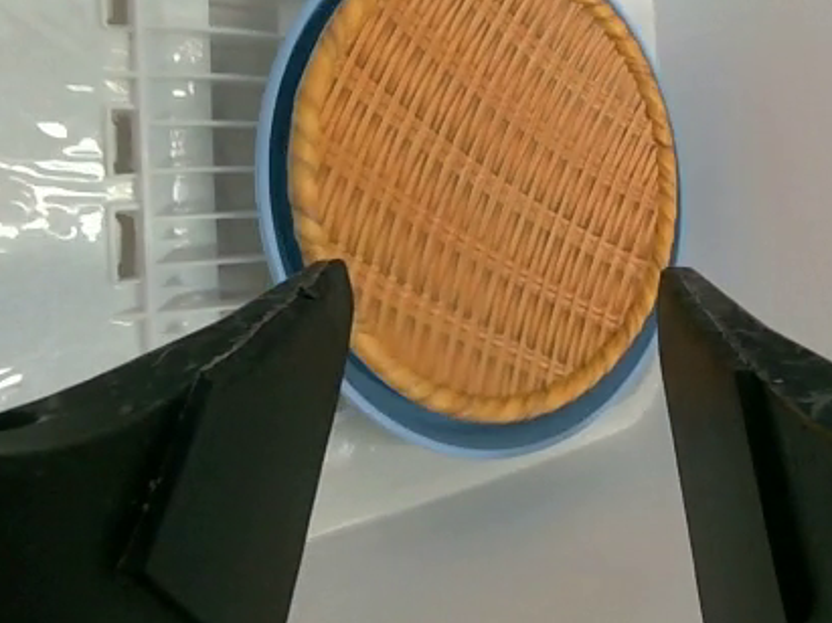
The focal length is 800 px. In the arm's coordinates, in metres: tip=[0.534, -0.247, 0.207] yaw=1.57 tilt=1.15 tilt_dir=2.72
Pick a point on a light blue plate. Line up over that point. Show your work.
Light blue plate: at (278, 136)
Where the gripper would land: (216, 278)
Gap right in the image ≈ 0.004 m
Gap up in the image ≈ 0.043 m
Image right, in the arm's axes = (cos(yaw), sin(yaw)) = (cos(1.57), sin(1.57)) = (0.001, 1.000)
Image up, in the arm's axes = (-sin(yaw), cos(yaw)) = (-1.000, 0.001)
Move = gap right * image right + gap up * image up = 0.004 * (0.001, 1.000) + 0.043 * (-1.000, 0.001) = (-0.043, 0.004) m
New position = tip + move = (0.534, -0.247) + (-0.043, 0.004) = (0.491, -0.243) m
Length of the move = sqrt((-0.043)^2 + 0.004^2) = 0.043 m
Lined up to begin with (within 0.02 m)? 0.043 >= 0.02, so no
